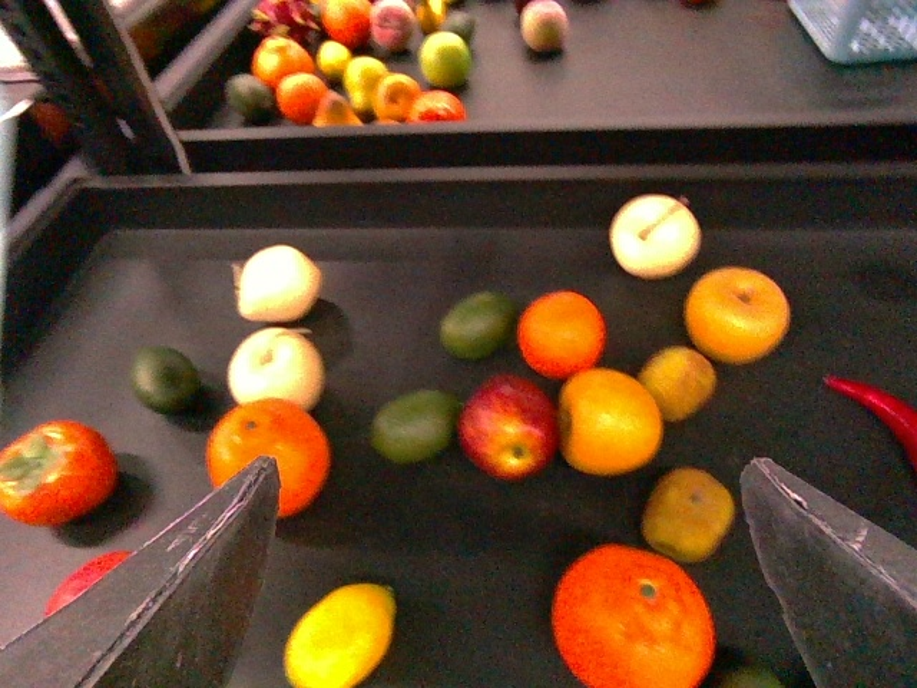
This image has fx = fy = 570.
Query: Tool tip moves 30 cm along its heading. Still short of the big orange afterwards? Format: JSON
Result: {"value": false}
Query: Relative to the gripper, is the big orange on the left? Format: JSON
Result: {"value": false}
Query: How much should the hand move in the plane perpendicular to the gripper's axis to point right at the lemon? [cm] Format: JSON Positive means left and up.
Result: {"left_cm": 8.7, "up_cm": -28.1}
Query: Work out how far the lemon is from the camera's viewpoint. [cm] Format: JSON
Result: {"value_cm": 37.6}
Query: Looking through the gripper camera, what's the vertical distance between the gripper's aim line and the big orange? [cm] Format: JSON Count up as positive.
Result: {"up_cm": -23.3}
